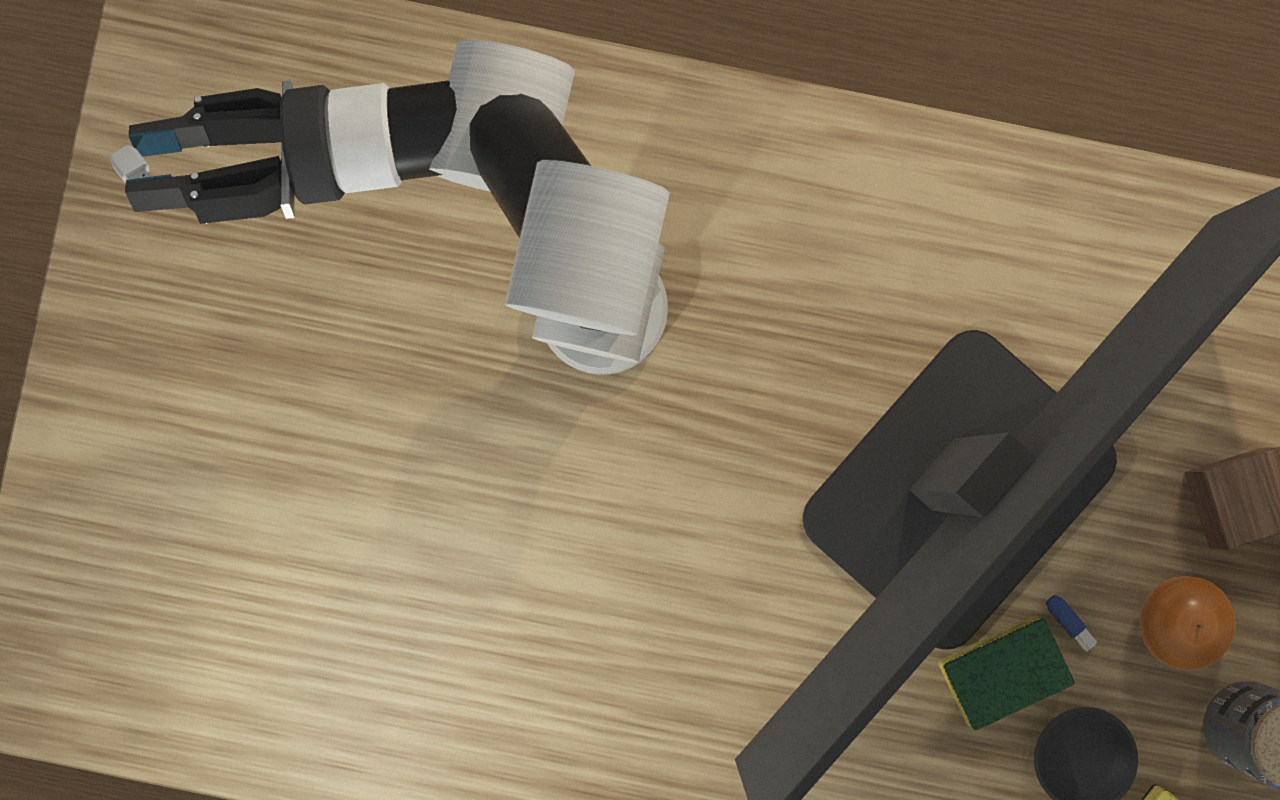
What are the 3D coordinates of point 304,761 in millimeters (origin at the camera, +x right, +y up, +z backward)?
(-269, -290, -1814)

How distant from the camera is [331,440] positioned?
5.980 ft

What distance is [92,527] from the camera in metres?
1.821

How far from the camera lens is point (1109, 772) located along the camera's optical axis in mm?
1809

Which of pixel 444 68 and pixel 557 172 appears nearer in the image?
pixel 557 172

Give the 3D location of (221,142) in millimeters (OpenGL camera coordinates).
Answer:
(-279, 172, -1510)

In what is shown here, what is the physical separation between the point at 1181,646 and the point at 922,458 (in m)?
0.248

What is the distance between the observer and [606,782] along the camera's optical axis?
1.814 metres

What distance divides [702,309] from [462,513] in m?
0.254

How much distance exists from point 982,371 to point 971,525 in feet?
0.888

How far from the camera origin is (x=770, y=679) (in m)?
1.816

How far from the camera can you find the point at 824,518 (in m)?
1.810

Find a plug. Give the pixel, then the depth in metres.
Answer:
(1070, 622), 1.805 metres

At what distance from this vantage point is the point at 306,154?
1450 millimetres

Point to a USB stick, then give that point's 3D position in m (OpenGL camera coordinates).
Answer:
(129,163), at (-0.336, 0.156, -1.489)

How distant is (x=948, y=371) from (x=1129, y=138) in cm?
104.1

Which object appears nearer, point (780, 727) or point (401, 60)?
point (780, 727)

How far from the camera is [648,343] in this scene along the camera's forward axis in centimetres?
179.0

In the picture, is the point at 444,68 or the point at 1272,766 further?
the point at 444,68
